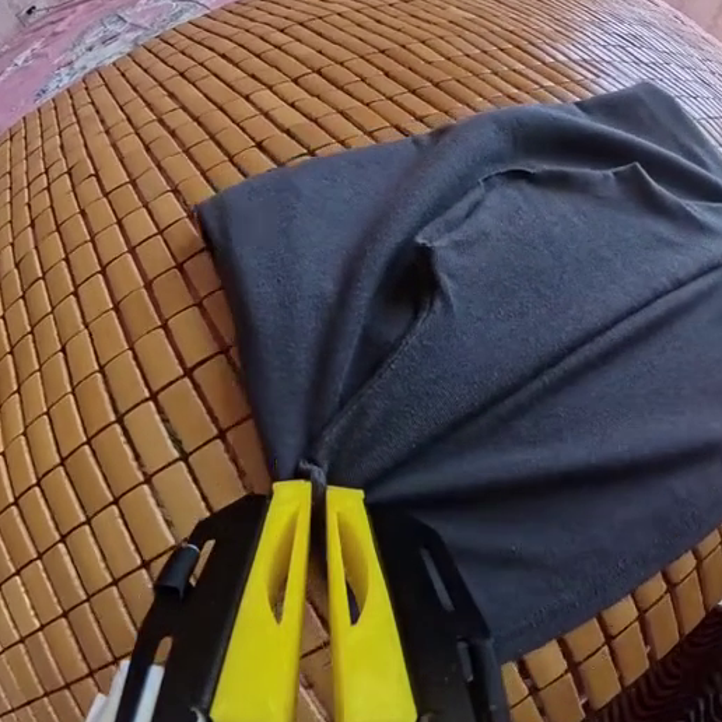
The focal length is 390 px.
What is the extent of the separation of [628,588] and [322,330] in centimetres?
21.2

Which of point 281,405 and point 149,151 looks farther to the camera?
point 149,151

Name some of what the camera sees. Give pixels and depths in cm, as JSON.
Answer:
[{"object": "bamboo mat", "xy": [112, 260], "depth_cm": 25.1}, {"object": "shirt", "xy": [546, 358], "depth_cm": 20.2}]

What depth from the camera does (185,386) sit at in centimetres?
20.4

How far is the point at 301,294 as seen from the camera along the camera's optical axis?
0.213 metres

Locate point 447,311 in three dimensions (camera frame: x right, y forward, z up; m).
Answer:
(0.045, 0.209, 0.027)

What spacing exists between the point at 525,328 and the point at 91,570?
0.278 metres

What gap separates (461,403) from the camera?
0.187 m

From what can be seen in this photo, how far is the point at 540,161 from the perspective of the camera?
0.274m

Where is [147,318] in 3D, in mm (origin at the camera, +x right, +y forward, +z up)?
(-129, 225, 33)

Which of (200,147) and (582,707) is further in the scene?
(200,147)

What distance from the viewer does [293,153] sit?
0.929 feet

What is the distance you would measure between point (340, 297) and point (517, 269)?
105 millimetres

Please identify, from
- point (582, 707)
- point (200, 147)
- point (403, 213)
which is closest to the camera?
point (582, 707)

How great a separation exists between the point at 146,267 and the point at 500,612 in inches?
11.55

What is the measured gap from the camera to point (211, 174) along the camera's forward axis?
280mm

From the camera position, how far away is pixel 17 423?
20.4cm

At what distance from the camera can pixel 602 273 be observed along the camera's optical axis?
0.231m
